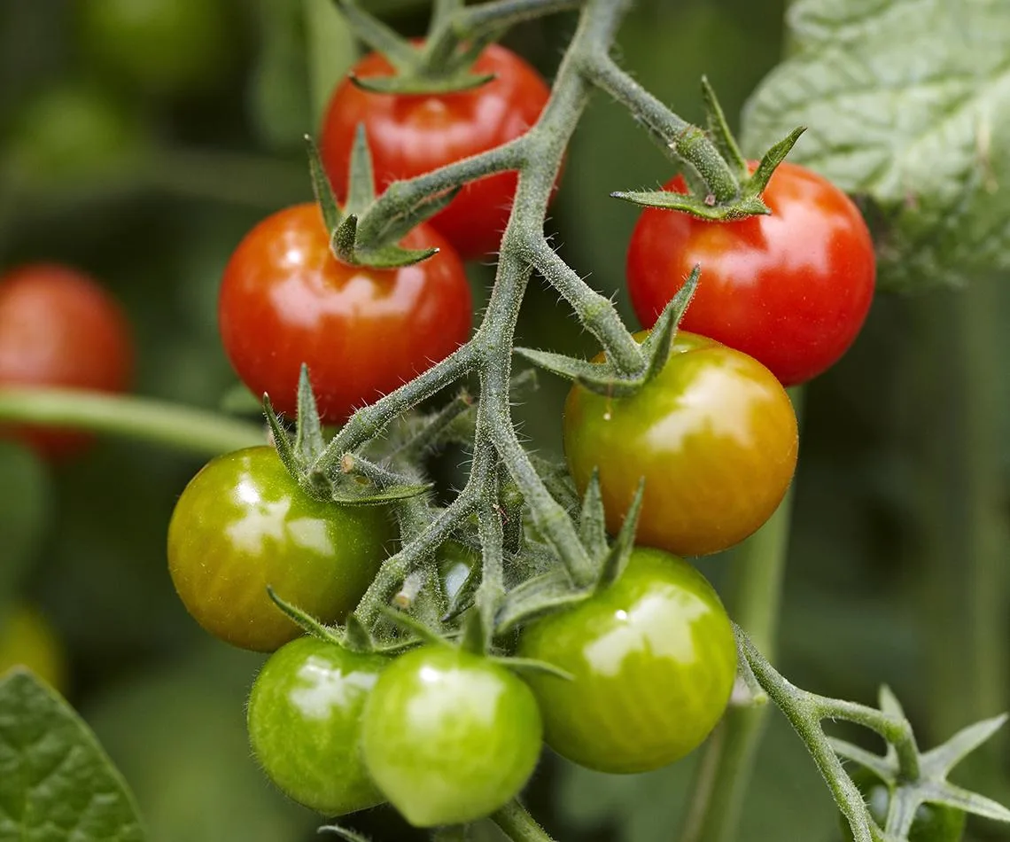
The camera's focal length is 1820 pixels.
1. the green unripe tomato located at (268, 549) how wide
I'd estimate 26mm.
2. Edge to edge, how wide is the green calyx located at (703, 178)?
It's about 25mm across.
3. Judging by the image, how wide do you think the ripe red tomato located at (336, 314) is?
About 33mm, judging by the image.
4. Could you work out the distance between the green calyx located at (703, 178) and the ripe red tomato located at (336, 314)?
51mm or so.
